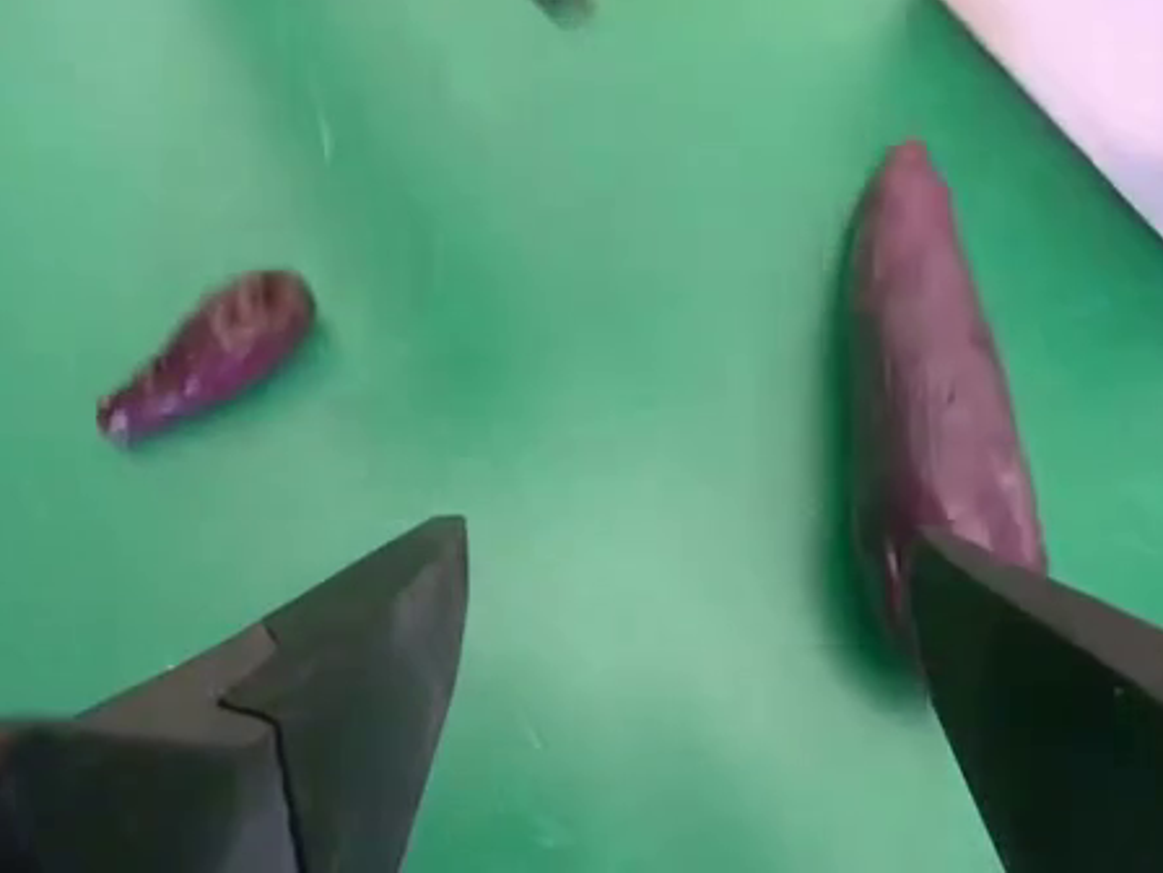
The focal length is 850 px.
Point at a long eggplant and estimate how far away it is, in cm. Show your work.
Location: (935, 435)
Edges: (853, 399), (997, 362)
Apparent size = √((997 - 853)² + (399 - 362)²) = 149 px
Physical size ≈ 3.5 cm
Distance = focal length · physical size / apparent size = 850 · 3.5 / 149 = 20.0 cm
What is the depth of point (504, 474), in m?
0.218
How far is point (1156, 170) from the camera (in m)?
0.254
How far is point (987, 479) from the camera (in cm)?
18.3
